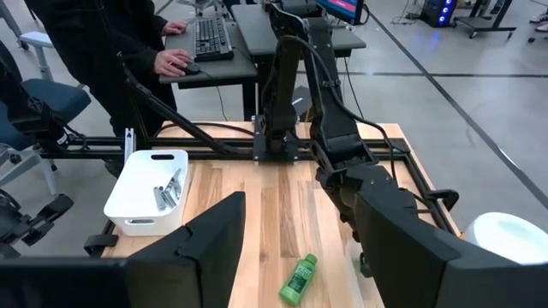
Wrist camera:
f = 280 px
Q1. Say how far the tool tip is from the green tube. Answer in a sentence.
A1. It's 45 cm.

